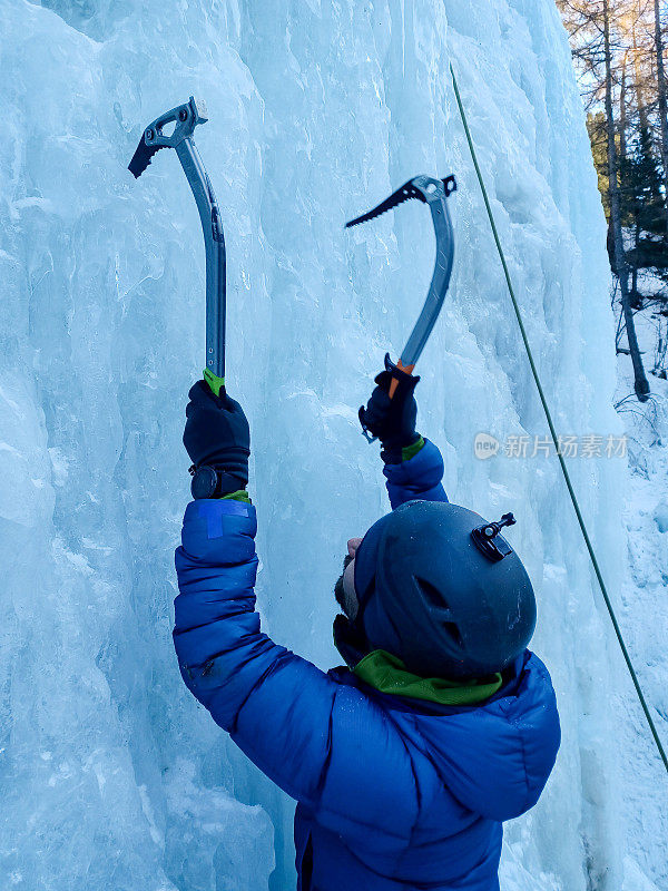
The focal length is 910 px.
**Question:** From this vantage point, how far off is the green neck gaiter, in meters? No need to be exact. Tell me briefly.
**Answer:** 1.1 metres.

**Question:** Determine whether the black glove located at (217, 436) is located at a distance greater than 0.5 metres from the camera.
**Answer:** Yep.

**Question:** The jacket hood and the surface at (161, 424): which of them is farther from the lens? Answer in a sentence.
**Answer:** That would be the surface at (161, 424).

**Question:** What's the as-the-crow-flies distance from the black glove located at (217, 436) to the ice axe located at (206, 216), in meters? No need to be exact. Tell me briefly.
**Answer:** About 0.3 metres, straight-line.

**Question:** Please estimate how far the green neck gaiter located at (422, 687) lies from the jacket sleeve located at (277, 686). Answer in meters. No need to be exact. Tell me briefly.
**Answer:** Estimated: 0.2 metres.

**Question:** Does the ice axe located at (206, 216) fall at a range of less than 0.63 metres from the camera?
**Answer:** Nope.

